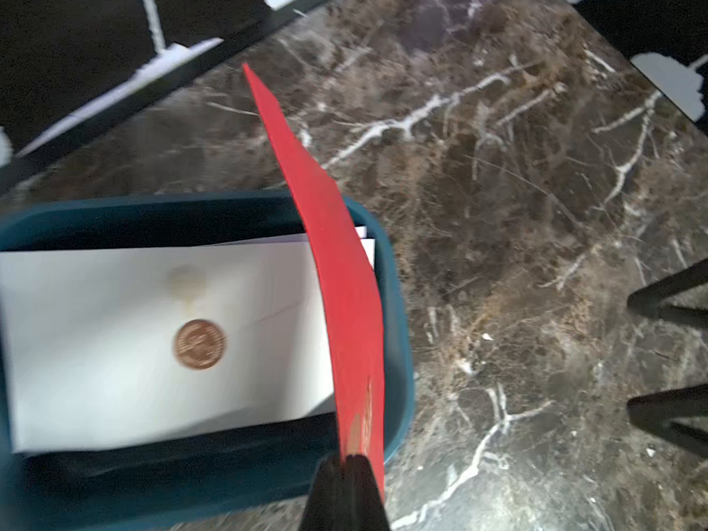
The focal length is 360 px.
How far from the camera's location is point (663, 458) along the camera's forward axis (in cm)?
31.1

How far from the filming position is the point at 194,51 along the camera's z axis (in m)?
0.339

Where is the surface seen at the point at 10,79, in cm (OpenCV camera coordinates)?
(-24.8, -12.6, 25.0)

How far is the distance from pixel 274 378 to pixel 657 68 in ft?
1.801

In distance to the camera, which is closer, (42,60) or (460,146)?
(42,60)

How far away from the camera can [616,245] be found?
1.188 feet

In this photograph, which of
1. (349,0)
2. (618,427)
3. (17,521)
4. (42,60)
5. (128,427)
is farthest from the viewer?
(349,0)

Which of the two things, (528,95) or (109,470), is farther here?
(528,95)

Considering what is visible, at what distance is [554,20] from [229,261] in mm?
463

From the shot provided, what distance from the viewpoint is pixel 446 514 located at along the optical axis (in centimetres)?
26.5

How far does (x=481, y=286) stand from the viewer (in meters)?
0.320

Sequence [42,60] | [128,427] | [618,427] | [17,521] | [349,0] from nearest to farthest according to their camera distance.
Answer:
[17,521] → [128,427] → [42,60] → [618,427] → [349,0]

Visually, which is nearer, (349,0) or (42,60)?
(42,60)

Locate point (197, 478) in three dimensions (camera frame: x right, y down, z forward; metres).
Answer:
(-0.094, 0.119, 0.212)

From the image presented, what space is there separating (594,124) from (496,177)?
143mm

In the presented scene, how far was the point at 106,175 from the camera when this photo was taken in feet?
0.920

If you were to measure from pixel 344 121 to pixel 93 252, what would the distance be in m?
0.230

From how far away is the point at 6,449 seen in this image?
0.633 ft

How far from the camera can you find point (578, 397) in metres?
0.310

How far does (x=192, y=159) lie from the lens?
0.299m

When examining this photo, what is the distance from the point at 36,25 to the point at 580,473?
1.652 ft

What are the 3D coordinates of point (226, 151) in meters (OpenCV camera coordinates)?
(-0.110, -0.091, 0.307)

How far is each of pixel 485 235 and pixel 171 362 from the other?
0.885 ft
